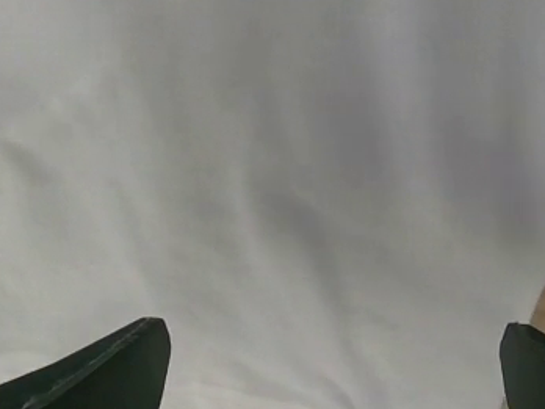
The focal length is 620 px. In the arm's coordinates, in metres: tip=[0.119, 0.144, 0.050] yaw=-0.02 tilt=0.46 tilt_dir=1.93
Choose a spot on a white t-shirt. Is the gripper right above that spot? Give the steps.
White t-shirt: at (285, 123)
Where the gripper would land: (357, 266)
Offset right in the picture: about -0.020 m
Offset up in the picture: about 0.043 m
Picture right, in the arm's axes = (cos(yaw), sin(yaw)) = (cos(-0.02), sin(-0.02)) = (1.000, -0.020)
Picture up, in the arm's axes = (-sin(yaw), cos(yaw)) = (0.020, 1.000)
Move = offset right * picture right + offset up * picture up = -0.020 * (1.000, -0.020) + 0.043 * (0.020, 1.000) = (-0.019, 0.043) m
Target = tip + move = (0.119, 0.144) + (-0.019, 0.043) = (0.100, 0.187) m
Length of the move = sqrt((-0.019)^2 + 0.043^2) = 0.047 m
Lined up (within 0.02 m)? 0.047 >= 0.02, so no
